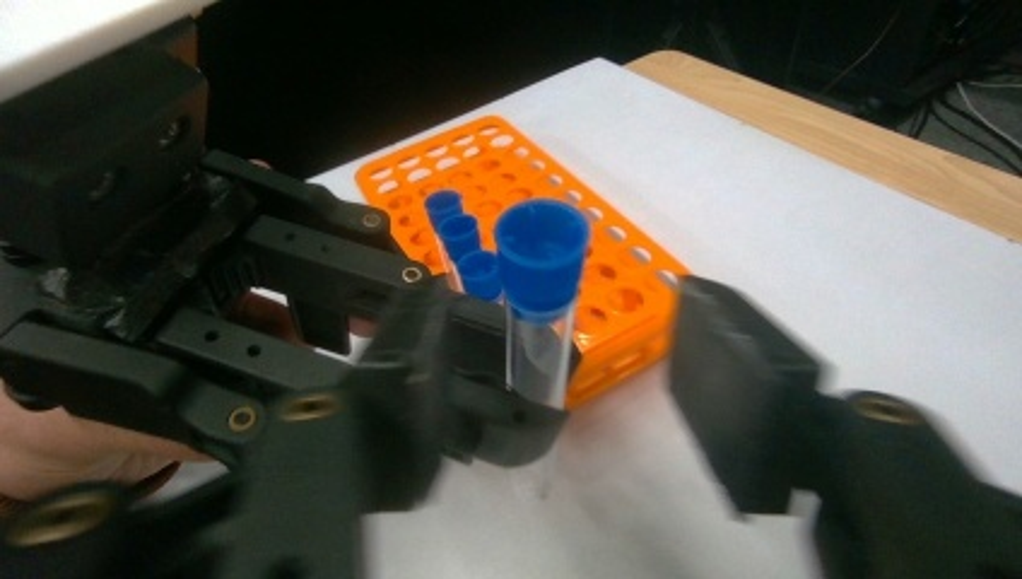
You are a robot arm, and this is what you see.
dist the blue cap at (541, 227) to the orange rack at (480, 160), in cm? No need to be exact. approx. 30 cm
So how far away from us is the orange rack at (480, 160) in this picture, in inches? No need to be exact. approx. 15 in
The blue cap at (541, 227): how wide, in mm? approx. 13 mm
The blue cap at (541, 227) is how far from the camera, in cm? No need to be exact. approx. 9 cm
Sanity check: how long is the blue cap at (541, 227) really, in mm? approx. 22 mm
